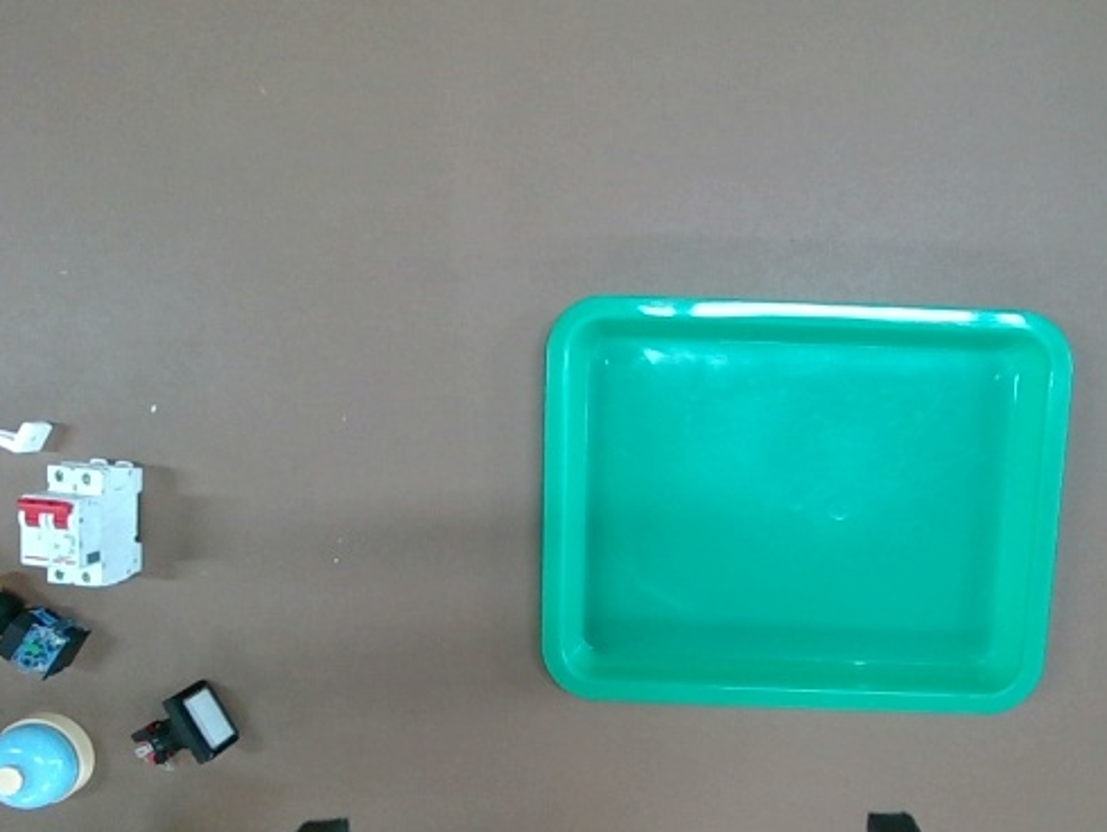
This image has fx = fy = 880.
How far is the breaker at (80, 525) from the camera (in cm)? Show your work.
Real size: about 7.8 cm
Edges: (80, 462), (80, 584)
Size in the image = 584 - 462 = 122 px
Distance from the camera = focal length * real size / size in the image = 880 * 7.8 / 122 = 56.3 cm
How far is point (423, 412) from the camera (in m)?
0.58
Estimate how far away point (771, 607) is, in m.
0.60
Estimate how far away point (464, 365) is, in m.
0.58
